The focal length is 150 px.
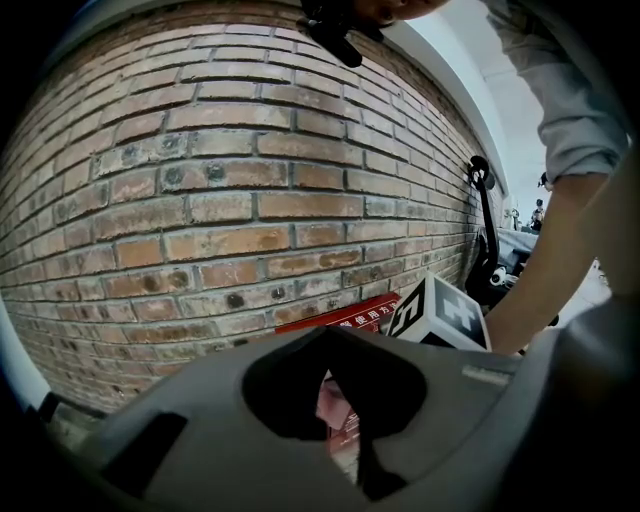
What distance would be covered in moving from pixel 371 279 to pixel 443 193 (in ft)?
1.64

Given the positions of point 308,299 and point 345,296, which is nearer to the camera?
point 308,299

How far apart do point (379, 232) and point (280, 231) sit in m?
0.26

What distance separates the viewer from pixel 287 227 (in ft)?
0.93

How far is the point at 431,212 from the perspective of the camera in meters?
0.48

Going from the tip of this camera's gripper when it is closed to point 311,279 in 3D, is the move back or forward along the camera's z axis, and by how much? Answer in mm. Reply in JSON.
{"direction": "forward", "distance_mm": 220}

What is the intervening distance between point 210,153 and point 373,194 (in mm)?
356

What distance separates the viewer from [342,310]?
354 millimetres

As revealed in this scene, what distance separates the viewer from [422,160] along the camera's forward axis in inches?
16.19

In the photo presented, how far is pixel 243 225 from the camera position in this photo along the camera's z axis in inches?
9.73

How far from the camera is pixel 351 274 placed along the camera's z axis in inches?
14.83

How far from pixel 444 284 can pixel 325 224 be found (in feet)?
0.81

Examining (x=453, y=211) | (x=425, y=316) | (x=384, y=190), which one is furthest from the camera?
(x=453, y=211)

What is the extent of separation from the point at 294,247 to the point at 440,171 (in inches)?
25.48

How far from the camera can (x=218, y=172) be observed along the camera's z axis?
0.682ft

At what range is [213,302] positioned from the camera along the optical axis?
0.816 ft

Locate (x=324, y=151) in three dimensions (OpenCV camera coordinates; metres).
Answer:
(0.004, -0.213, 0.276)

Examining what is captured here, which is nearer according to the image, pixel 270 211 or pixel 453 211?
pixel 270 211

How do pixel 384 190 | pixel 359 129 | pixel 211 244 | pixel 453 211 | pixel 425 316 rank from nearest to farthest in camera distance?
pixel 425 316, pixel 211 244, pixel 359 129, pixel 384 190, pixel 453 211

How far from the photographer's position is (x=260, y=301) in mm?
290

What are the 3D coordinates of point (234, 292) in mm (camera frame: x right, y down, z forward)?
(-171, 75, 264)

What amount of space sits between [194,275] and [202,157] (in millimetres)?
209

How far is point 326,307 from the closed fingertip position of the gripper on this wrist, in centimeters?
26.9

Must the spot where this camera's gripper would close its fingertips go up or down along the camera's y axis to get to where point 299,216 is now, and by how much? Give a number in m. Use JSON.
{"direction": "up", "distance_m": 0.127}

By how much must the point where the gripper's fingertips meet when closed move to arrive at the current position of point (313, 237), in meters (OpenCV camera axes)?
(-0.026, -0.088, 0.199)

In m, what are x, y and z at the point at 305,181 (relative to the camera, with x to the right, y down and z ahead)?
(-0.033, -0.142, 0.276)

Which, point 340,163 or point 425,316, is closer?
point 425,316
